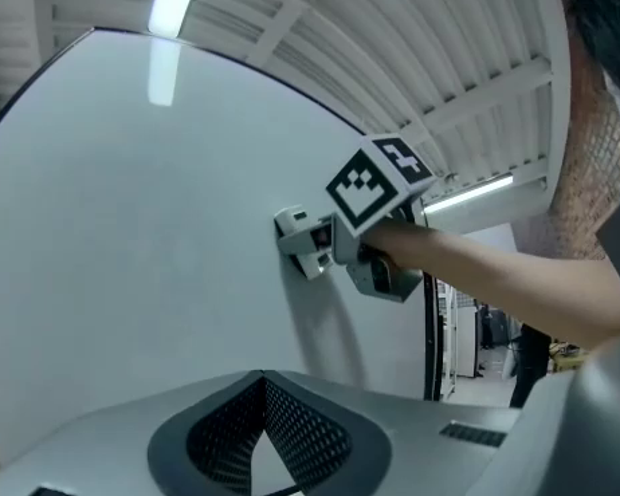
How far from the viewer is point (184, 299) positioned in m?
0.20

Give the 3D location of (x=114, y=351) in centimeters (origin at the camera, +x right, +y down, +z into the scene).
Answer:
(-19.9, 10.6, 13.2)

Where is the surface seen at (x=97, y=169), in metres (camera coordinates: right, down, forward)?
(-0.258, -0.110, 0.163)

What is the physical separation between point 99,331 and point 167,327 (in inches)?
2.97

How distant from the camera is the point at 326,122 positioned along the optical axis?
52.9 cm

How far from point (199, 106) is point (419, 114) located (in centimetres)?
255.9

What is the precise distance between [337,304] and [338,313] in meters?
0.01

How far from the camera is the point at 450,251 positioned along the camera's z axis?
19.6cm

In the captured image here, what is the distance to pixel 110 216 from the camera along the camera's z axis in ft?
0.54

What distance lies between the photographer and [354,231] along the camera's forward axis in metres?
0.20

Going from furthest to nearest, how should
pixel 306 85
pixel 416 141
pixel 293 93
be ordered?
1. pixel 416 141
2. pixel 306 85
3. pixel 293 93

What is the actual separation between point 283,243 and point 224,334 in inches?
5.93

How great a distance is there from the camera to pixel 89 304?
12.9 cm

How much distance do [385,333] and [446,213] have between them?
12.519ft

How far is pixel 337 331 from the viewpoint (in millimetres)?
336

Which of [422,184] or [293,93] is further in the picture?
[293,93]

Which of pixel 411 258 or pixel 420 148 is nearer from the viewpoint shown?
pixel 411 258

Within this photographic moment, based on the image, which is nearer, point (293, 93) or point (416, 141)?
point (293, 93)

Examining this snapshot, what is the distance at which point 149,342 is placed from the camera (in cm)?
15.9

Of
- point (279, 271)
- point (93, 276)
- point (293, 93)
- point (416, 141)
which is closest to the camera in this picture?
point (93, 276)

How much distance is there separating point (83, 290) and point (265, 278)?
0.739ft

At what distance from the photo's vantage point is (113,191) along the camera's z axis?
0.17 metres

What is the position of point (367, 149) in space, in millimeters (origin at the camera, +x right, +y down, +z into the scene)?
(53, -88, 177)
